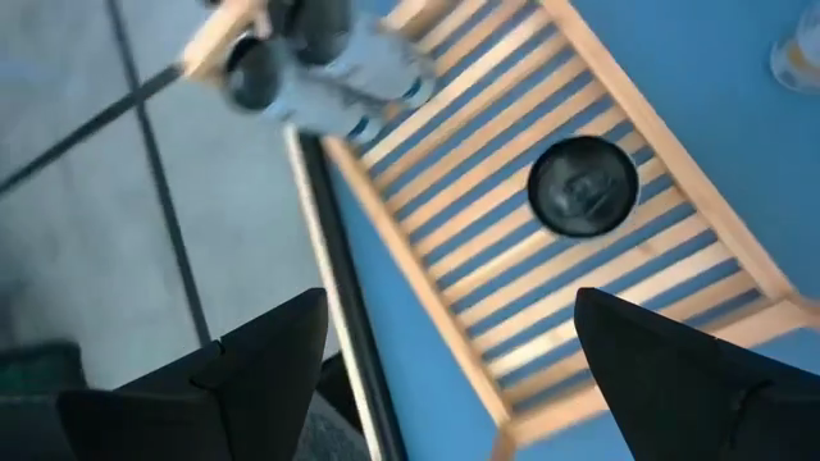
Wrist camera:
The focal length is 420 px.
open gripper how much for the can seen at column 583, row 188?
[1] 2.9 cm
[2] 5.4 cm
2
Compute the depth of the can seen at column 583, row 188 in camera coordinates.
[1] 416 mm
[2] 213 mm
2
